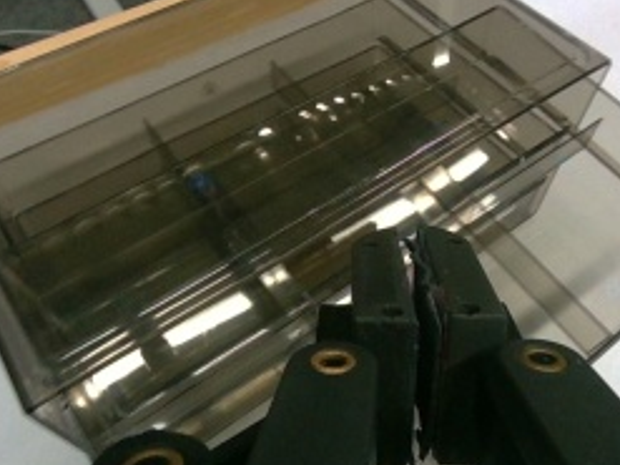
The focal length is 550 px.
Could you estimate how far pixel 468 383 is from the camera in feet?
0.259

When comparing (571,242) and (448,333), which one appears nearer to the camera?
(448,333)

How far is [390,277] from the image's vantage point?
0.092 meters

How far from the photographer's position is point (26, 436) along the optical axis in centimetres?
24.1

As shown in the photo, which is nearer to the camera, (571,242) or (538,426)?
(538,426)

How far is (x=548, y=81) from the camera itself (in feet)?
0.680

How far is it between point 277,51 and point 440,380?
240 mm

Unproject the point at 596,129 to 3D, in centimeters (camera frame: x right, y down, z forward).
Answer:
(12.2, -4.4, 22.4)

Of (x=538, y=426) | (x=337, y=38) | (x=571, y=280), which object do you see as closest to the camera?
(x=538, y=426)

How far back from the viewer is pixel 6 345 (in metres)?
0.152

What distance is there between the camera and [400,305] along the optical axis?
8.3 centimetres

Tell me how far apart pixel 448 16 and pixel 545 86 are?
8.6cm

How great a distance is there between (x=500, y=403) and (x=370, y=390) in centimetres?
1.8

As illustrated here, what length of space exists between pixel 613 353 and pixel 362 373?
23.1cm

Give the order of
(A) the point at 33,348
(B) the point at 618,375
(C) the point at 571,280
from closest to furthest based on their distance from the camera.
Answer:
1. (A) the point at 33,348
2. (B) the point at 618,375
3. (C) the point at 571,280

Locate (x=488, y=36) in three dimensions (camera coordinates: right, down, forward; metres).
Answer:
(0.080, -0.088, 0.242)

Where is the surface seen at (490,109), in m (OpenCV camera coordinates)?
(0.067, -0.045, 0.198)

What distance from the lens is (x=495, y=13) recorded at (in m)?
0.237

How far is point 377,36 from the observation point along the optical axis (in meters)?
0.300

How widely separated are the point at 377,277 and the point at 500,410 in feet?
0.102

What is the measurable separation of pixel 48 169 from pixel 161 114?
5.6 centimetres

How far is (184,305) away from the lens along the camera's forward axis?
16.0 cm

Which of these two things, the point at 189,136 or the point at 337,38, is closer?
the point at 189,136
